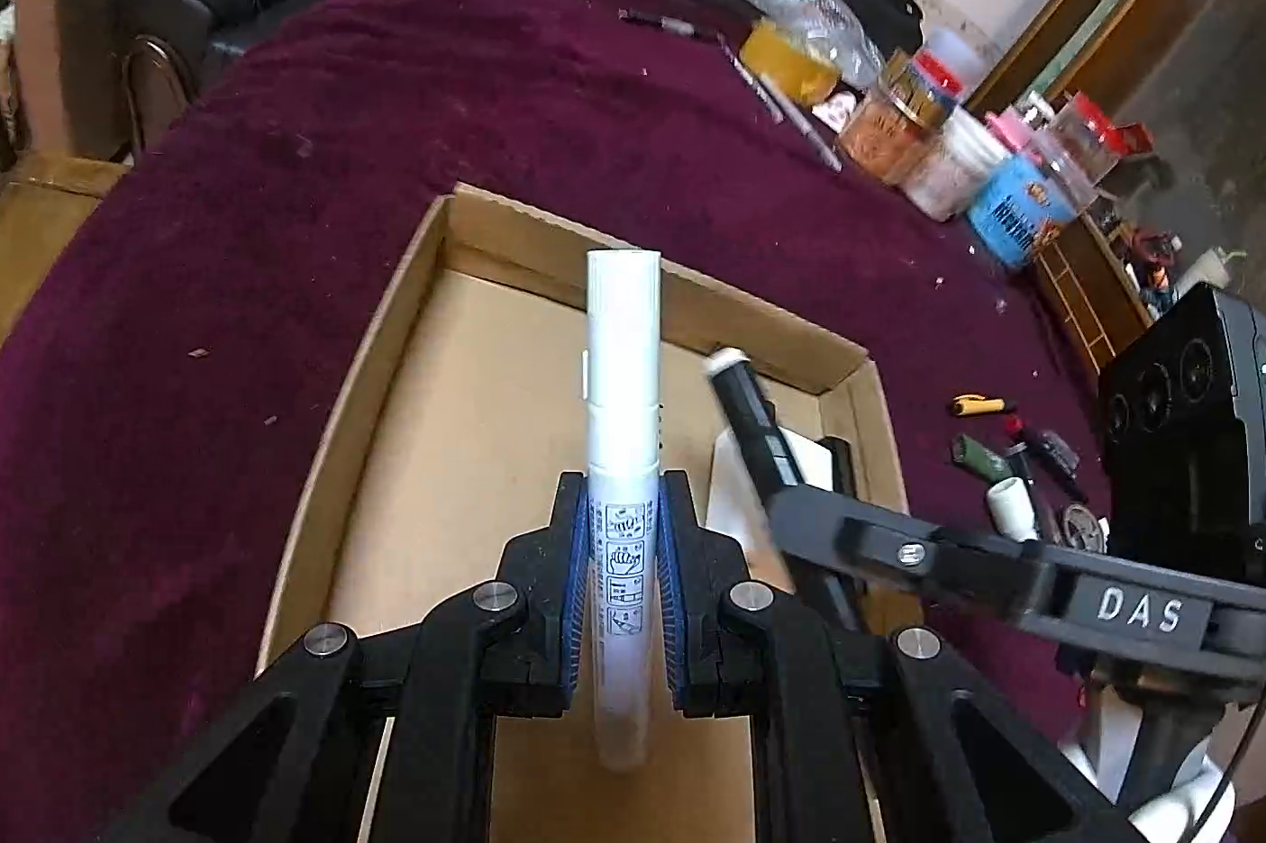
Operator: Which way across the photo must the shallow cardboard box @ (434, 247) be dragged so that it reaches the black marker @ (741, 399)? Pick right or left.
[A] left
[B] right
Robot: B
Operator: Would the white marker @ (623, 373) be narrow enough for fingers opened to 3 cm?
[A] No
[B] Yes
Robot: B
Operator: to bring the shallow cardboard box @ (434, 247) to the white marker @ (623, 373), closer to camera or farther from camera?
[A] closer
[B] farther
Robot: A
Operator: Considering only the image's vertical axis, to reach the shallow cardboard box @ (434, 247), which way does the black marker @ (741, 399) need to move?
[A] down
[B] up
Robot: B
